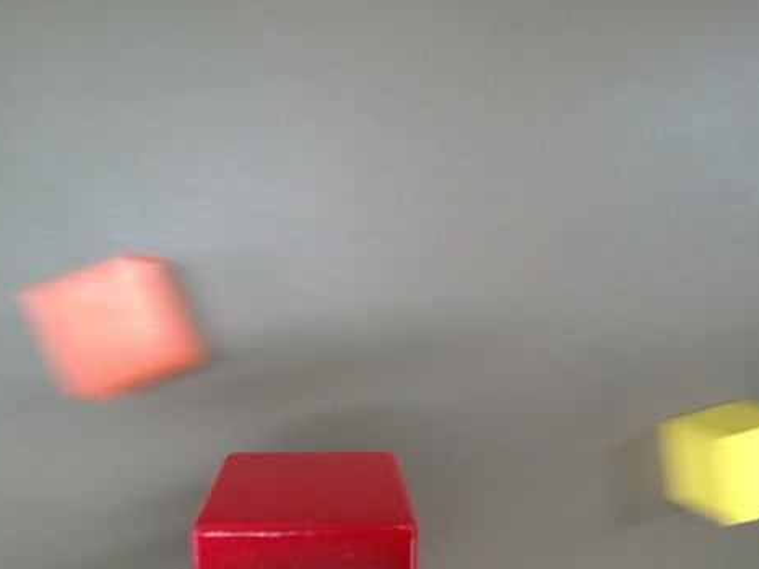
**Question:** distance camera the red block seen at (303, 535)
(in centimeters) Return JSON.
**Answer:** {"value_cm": 14.5}

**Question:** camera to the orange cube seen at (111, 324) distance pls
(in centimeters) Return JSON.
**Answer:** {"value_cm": 27.2}

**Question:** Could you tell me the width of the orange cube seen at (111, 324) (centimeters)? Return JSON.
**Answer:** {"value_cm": 7.3}

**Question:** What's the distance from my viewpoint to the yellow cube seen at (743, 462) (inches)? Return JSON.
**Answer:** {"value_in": 12.6}

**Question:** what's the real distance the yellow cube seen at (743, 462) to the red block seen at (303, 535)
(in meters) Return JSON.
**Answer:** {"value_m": 0.278}

